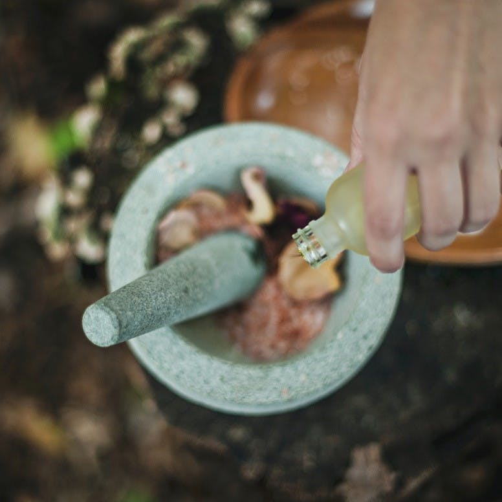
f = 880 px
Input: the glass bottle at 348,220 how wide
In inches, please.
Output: 1.2 inches
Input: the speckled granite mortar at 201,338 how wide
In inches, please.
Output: 5.4 inches
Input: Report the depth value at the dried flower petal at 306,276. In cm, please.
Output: 42.8 centimetres
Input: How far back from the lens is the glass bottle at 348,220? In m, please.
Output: 0.343 metres
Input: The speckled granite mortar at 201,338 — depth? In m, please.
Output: 0.432 metres
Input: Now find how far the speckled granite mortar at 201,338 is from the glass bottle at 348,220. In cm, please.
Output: 12.2 centimetres
